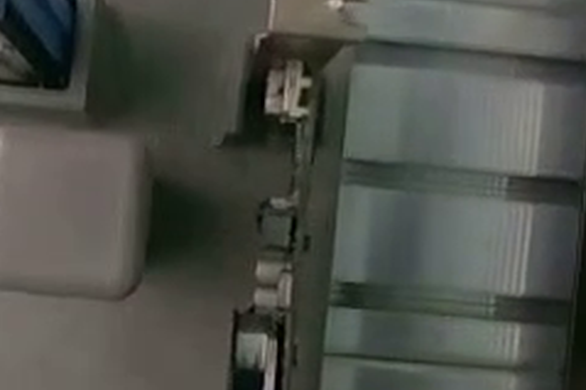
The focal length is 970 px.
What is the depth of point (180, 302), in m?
0.310
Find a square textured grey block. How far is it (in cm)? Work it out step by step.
Location: (67, 192)
Endpoints: (56, 292), (72, 129)
Size in pixels = √((72 − 56)² + (292 − 129)²) = 164 px
Actual size ≈ 2.9 cm
Depth = focal length × actual size / size in pixels = 970 × 2.9 / 164 = 17.2 cm
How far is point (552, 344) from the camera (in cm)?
31.9
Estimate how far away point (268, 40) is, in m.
0.200
